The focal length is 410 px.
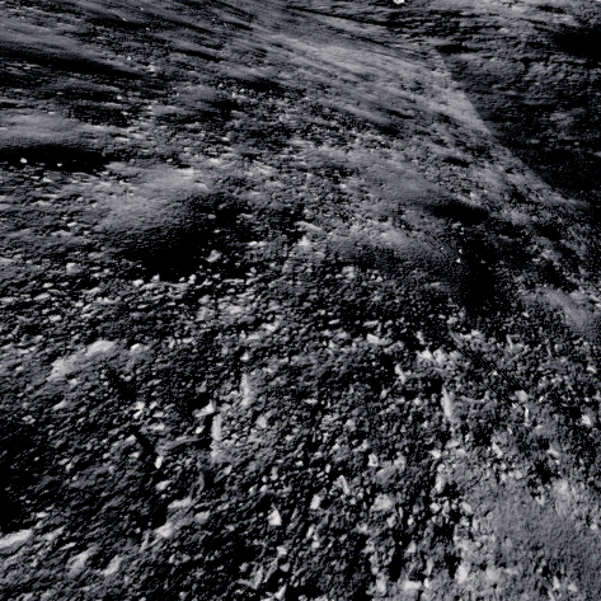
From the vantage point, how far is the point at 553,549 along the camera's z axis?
1483 millimetres

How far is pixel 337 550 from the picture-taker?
120 cm

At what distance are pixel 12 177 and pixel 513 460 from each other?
276 centimetres

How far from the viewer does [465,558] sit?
1.33 m

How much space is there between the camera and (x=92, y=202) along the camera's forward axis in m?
2.13

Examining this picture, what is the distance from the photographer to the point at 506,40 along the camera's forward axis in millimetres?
18812

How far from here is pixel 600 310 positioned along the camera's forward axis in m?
3.61

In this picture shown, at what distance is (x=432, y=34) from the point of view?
17.9 m

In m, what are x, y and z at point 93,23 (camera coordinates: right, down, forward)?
(-2.62, -3.48, 5.04)

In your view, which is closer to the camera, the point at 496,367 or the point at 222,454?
the point at 222,454

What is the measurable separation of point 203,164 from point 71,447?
2317 millimetres

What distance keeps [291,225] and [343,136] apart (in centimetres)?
283

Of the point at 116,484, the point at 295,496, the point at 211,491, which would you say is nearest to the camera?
the point at 116,484

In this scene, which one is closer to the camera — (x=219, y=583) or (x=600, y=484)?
(x=219, y=583)

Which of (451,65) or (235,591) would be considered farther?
(451,65)

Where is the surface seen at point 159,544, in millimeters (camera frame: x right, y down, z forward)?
(-376, 647, 1046)

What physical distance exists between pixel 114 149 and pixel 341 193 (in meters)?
1.84

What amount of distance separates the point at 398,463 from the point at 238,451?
0.61 m

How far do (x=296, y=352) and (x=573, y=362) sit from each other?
76.5 inches

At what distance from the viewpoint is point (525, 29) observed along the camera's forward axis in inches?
843

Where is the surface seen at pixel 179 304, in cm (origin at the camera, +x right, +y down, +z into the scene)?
(-55, 2, 179)

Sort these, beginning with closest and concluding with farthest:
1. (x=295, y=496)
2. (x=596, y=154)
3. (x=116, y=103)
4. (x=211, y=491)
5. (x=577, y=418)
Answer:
(x=211, y=491) < (x=295, y=496) < (x=577, y=418) < (x=116, y=103) < (x=596, y=154)

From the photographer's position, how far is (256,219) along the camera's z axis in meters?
2.66
